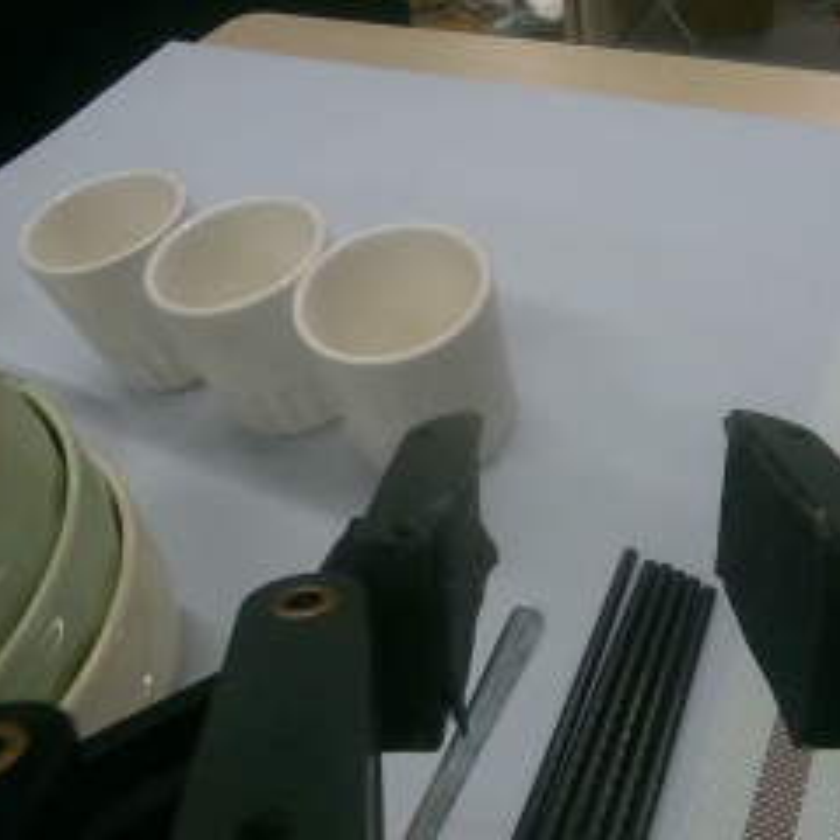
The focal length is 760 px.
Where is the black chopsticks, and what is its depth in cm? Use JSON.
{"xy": [628, 701], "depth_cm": 21.1}
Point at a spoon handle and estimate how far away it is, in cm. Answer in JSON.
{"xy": [484, 712], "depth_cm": 21.6}
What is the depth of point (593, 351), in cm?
30.0
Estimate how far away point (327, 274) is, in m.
0.247
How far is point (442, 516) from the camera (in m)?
0.079
